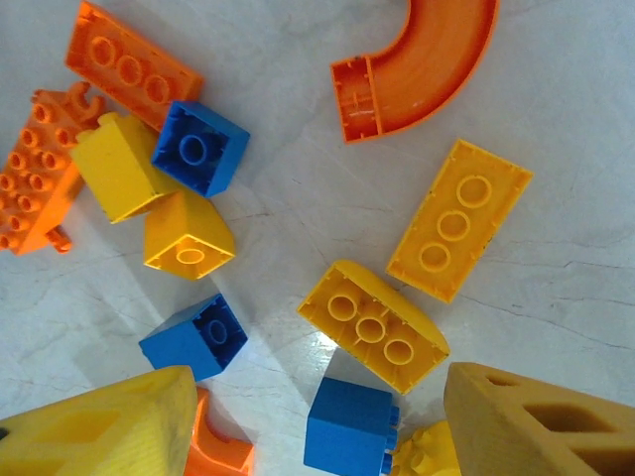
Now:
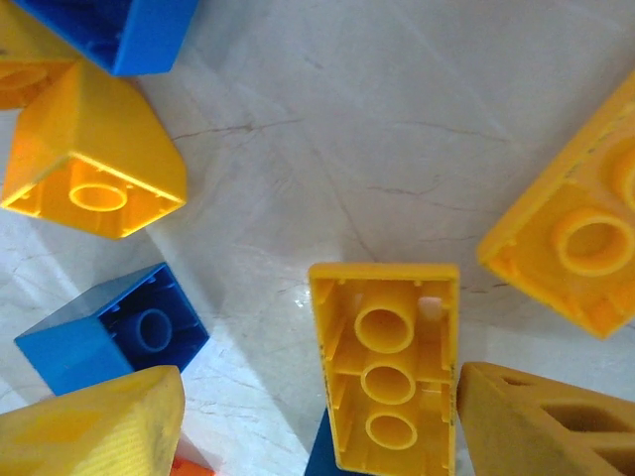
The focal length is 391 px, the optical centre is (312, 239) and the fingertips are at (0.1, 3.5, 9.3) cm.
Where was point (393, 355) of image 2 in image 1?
[351, 320]
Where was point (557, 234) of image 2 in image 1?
[417, 254]
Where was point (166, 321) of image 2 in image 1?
[223, 327]
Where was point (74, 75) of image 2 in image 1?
[181, 197]
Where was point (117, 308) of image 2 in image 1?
[199, 317]
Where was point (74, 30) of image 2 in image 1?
[187, 180]
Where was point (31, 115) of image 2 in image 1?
[154, 217]
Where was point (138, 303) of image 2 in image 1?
[208, 316]
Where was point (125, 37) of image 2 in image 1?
[212, 181]
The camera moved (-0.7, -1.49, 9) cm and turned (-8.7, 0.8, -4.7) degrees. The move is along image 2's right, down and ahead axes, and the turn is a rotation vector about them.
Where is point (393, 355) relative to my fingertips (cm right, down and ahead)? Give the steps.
Match in image 1: (351, 320)
Lens distortion: small
With the camera's turn undone = (351, 320) rotated by (8.7, -0.8, 4.7) degrees = (341, 262)
Disparity in y = 262 - 355 = -93 px
Pixels from centre = 262 - 239 = 23 px
Depth = (focal length · move down - pixels from centre · move ahead) / disparity = (391 · (-1.49) - 23 · 9) / (-93) = (-582.59 - 207) / (-93) = -789.59 / (-93) = 8.5 cm
Right of the camera = (x - centre x) · depth / focal length = (393 - 312) · 8.5 / 391 = 1.8 cm
Down from the camera = (y - centre y) · depth / focal length = (355 - 239) · 8.5 / 391 = 2.5 cm
From the fingertips = (right, down, depth) - fingertips = (1.8, 2.5, 8.5) - (0.1, 3.5, 9.3) = (1.7, -1.0, -0.8) cm
Between the fingers? maybe
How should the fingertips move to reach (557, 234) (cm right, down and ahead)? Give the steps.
Match in image 1: (417, 254)
Lens distortion: small
With the camera's turn undone = (417, 254) rotated by (8.7, -0.8, 4.7) degrees = (412, 203)
Disparity in x = 412 - 557 = -145 px
Pixels from centre = 412 - 312 = 100 px
Depth = (focal length · move right - pixels from centre · move ahead) / disparity = (391 · (-0.7) - 100 · 9) / (-145) = (-273.7 - 900) / (-145) = -1173.7 / (-145) = 8.1 cm
Right of the camera = (x - centre x) · depth / focal length = (557 - 312) · 8.1 / 391 = 5.1 cm
Down from the camera = (y - centre y) · depth / focal length = (234 - 239) · 8.1 / 391 = -0.1 cm
From the fingertips = (right, down, depth) - fingertips = (5.1, -0.1, 8.1) - (0.1, 3.5, 9.3) = (5.0, -3.6, -1.2) cm
Between the fingers? no
